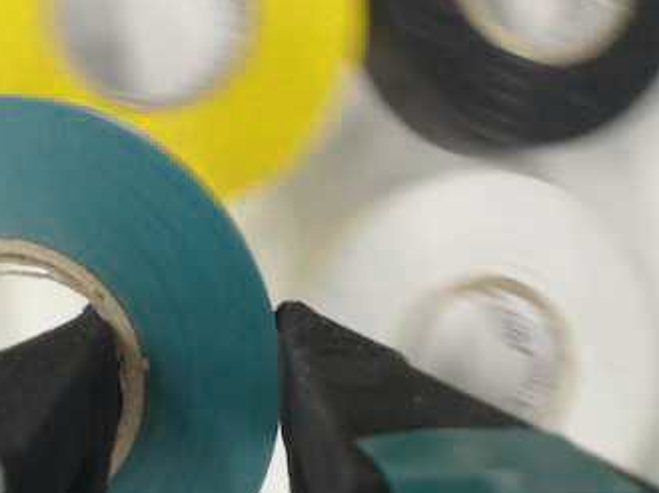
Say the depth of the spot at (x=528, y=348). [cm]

25.5 cm or so.

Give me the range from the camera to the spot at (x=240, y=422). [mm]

Around 143 mm.

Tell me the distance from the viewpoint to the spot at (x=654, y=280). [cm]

The depth is 27.9 cm.

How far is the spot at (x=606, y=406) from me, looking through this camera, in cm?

About 25.2 cm from the camera.

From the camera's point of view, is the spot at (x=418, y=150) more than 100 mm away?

yes

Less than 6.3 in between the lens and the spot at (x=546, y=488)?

yes

